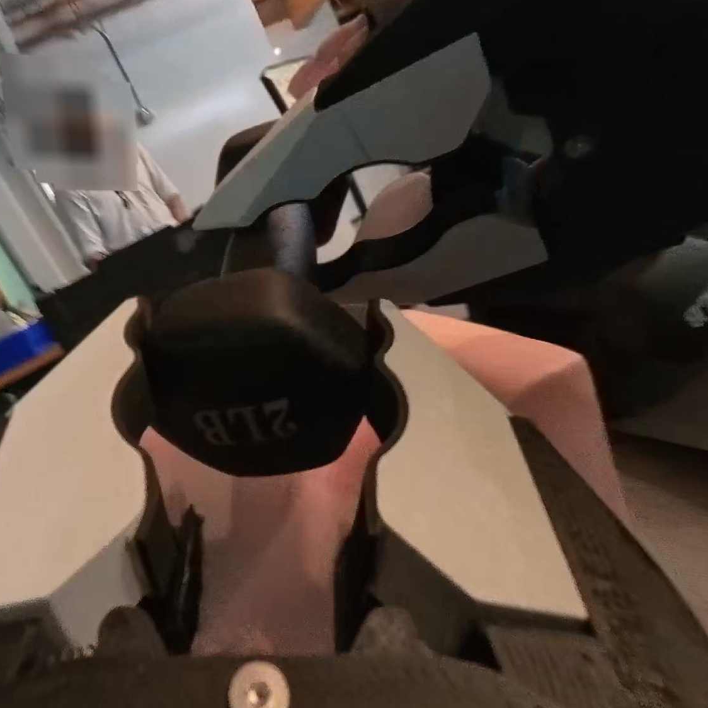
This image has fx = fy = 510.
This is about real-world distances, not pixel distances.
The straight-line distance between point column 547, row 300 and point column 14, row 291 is 420.5 centimeters.
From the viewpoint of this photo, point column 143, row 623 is 5.6 centimeters away.
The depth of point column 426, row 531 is 7.4 centimeters.
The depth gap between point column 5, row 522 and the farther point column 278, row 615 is 15.1 centimeters.
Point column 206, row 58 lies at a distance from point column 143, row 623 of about 527.5 centimeters.
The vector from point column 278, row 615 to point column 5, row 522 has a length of 17.5 centimeters.
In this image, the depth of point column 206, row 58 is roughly 439.1 centimeters.
